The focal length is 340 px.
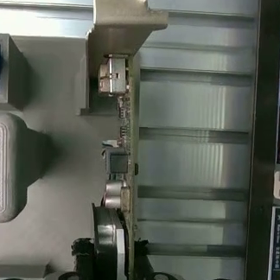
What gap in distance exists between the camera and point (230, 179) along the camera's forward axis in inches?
9.53

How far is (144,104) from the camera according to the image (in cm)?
23.3

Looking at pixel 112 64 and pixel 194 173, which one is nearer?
pixel 112 64

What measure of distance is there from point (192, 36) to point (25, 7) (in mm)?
114

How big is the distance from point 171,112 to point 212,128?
0.030 metres

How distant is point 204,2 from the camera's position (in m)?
0.239

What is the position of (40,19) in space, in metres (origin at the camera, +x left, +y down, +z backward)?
(0.067, -0.081, -0.223)

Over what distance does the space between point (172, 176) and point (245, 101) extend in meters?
0.071

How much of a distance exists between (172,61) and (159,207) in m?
0.099

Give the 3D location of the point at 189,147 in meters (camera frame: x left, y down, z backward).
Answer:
(-0.033, 0.005, -0.238)

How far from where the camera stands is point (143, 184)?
23.3 cm

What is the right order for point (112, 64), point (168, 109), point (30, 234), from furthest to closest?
point (168, 109), point (30, 234), point (112, 64)

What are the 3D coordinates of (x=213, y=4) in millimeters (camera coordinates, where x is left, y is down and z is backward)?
(-49, -92, -240)

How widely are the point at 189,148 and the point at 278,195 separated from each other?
0.062m

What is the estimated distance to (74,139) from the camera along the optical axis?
221 millimetres

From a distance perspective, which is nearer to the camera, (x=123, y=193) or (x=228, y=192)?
(x=123, y=193)

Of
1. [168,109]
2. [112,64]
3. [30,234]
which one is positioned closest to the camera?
[112,64]

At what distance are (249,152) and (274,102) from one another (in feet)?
0.115

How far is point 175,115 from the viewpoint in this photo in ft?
0.776

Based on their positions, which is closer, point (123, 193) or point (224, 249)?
point (123, 193)

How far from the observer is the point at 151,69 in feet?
0.769

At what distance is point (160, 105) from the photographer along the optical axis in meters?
0.235

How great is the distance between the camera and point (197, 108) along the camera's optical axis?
0.239m
